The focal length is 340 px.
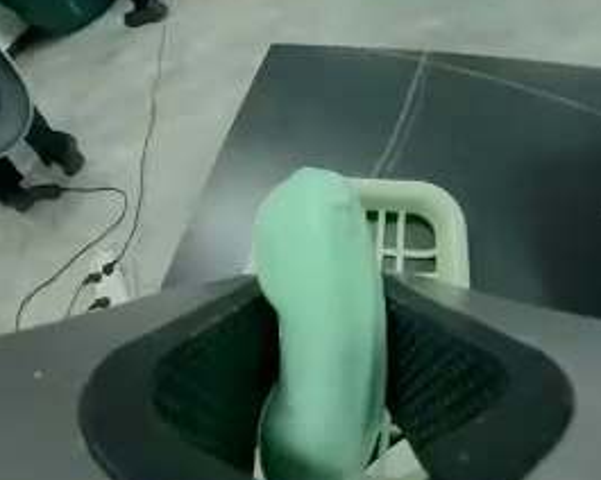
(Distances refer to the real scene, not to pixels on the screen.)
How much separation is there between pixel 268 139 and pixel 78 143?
1.460 metres

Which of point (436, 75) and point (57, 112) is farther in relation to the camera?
point (57, 112)

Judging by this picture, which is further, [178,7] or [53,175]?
[178,7]

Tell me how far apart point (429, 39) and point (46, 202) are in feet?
5.536

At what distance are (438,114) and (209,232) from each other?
13.1 cm

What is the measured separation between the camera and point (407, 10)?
1.221 metres

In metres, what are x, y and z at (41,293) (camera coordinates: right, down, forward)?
(-0.881, 0.244, 1.098)

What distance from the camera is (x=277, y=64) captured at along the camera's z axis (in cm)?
19.2

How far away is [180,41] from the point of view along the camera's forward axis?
1386mm

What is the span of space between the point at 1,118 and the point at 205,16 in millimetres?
1072

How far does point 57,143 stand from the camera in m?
1.130

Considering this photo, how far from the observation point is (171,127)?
1.210 meters

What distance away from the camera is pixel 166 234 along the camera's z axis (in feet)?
3.543

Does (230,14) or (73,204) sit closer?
(73,204)

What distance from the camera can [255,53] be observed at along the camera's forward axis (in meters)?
1.271

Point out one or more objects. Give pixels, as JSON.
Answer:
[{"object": "light green slatted soap dish", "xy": [427, 227]}]

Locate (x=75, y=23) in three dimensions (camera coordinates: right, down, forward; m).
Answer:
(-1.419, -1.189, 1.584)

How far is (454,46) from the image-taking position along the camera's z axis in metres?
1.121
